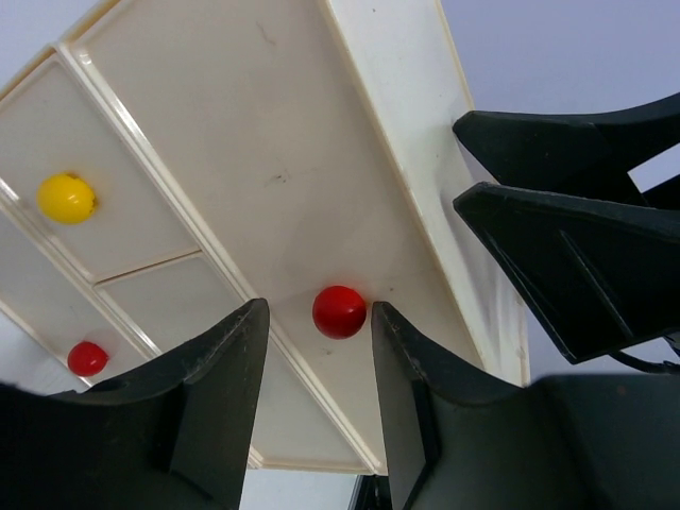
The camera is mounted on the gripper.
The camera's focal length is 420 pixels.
[INFO] the spot at pixel [284, 487] vs the spot at pixel [209, 140] farther: the spot at pixel [284, 487]
[INFO] the spot at pixel [504, 281] vs the spot at pixel [80, 92] farther: the spot at pixel [504, 281]
[INFO] the spot at pixel [544, 293] vs the spot at pixel [64, 106] farther: the spot at pixel [544, 293]
[INFO] estimated 3D distance, the spot at pixel [544, 293] to the spot at pixel [504, 281]: 5 cm
[INFO] est. distance the spot at pixel [80, 92] to the spot at pixel [475, 219]: 14 cm
[INFO] the spot at pixel [284, 487] to the spot at pixel [209, 140] straight line: 36 cm
